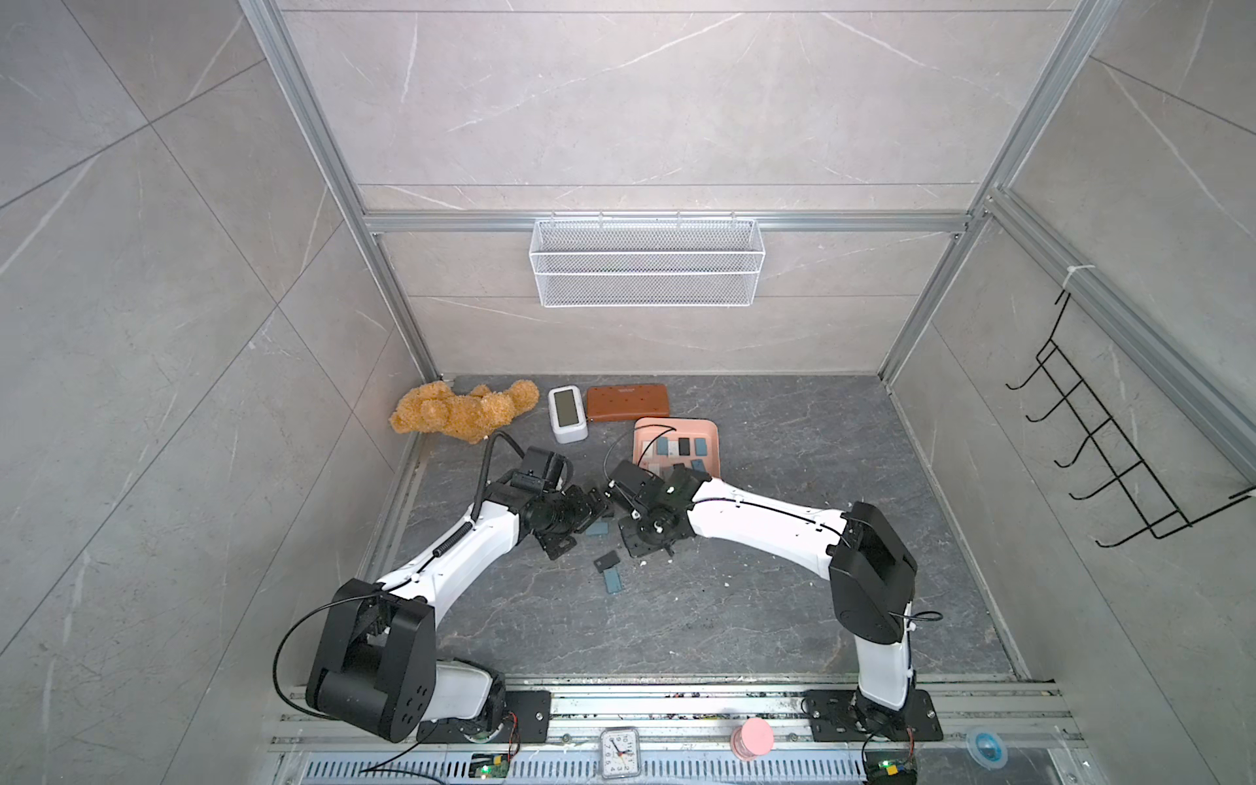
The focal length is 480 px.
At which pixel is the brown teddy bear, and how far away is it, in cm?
(473, 416), 100.7 cm
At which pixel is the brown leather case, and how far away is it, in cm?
(604, 403), 114.8 cm
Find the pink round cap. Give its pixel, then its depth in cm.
(754, 738), 65.3 cm
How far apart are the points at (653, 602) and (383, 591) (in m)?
0.532
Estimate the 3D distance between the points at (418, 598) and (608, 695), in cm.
46.9
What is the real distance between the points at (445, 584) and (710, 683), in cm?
53.1
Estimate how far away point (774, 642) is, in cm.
83.2
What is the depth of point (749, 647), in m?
0.822
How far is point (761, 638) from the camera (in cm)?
83.3
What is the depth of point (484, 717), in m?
0.652
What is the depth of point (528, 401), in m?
1.100
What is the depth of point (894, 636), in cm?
48.3
